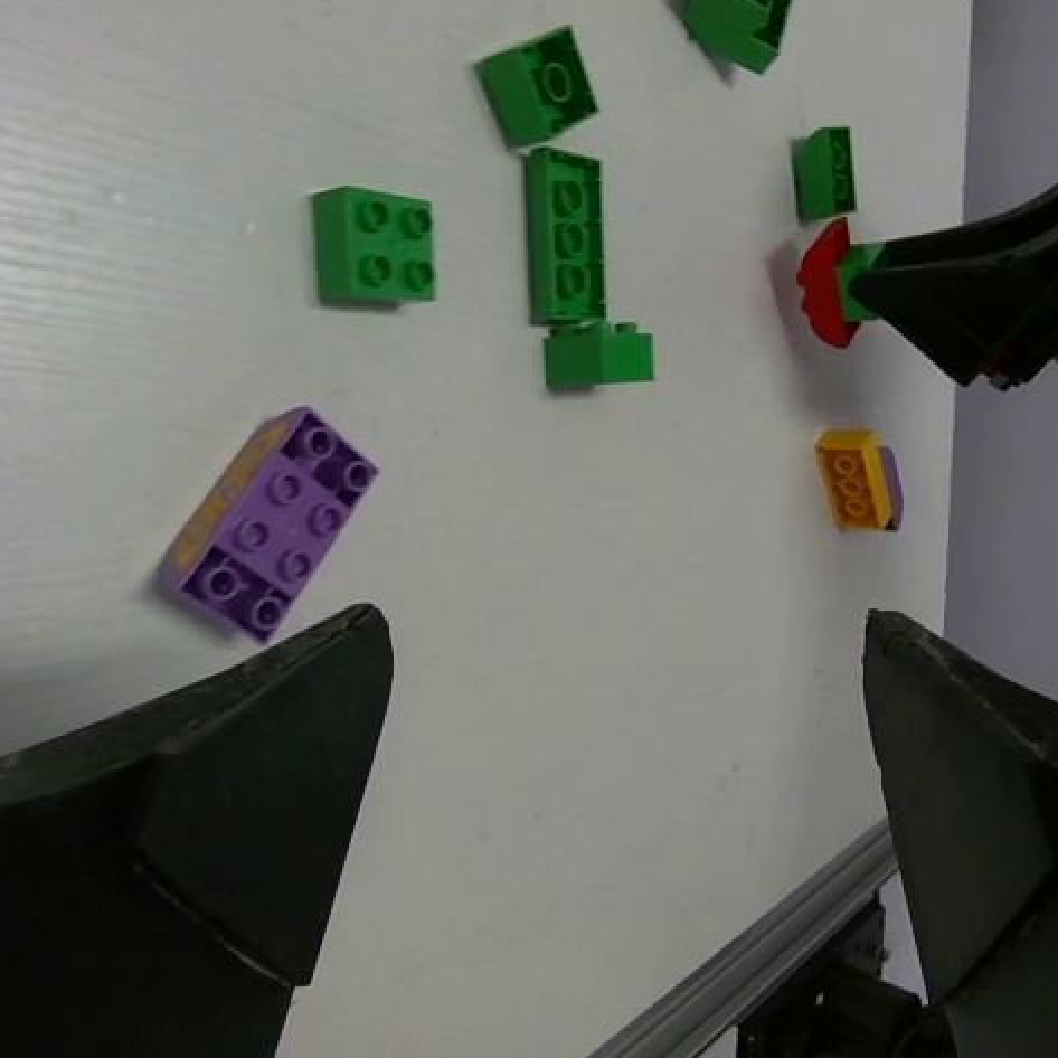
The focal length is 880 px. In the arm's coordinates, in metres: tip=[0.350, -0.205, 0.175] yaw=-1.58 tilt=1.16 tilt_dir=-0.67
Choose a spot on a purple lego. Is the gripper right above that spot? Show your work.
Purple lego: pixel (276, 511)
Where the gripper would land: (199, 569)
Error right in the image ≈ 0.021 m
Error up in the image ≈ 0.015 m
Image right, in the arm's axes = (cos(yaw), sin(yaw)) = (cos(-1.58), sin(-1.58)) = (-0.009, -1.000)
Image up, in the arm's axes = (-sin(yaw), cos(yaw)) = (1.000, -0.009)
Move = error right · image right + error up · image up = 0.021 · (-0.009, -1.000) + 0.015 · (1.000, -0.009) = (0.015, -0.021) m
New position = tip + move = (0.350, -0.205) + (0.015, -0.021) = (0.365, -0.226) m
Distance to move = √(0.015² + (-0.021)²) = 0.026 m
Lined up (within 0.02 m)? 0.026 ≥ 0.02, so no
